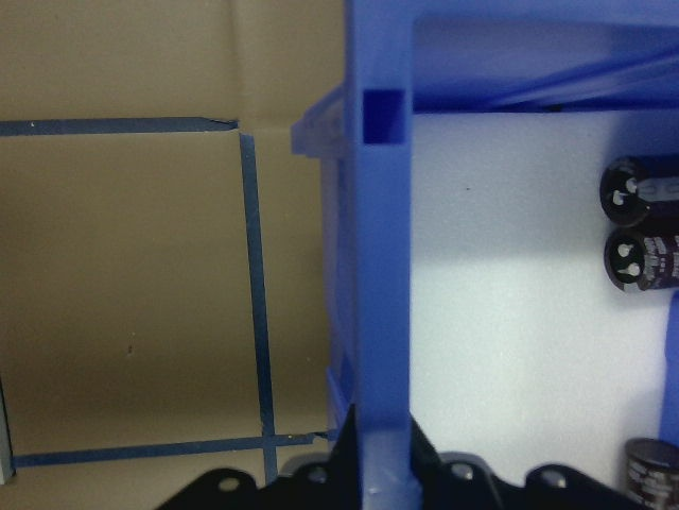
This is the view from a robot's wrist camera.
viewer distance to the point at x=101, y=123 (m) ... 0.336
more distant of the point at x=211, y=138 / the bin wall at pixel x=379, y=319 ... point at x=211, y=138
the point at x=28, y=135 camera distance (m) ... 0.332
line length the point at x=28, y=135 to the bin wall at pixel x=379, y=319 (m) ... 0.328
direct distance the point at x=163, y=26–the point at x=158, y=343 (m) ... 0.223
the point at x=98, y=39 depth (m) ... 0.328
measured depth of the point at x=163, y=26 (m) ... 0.330
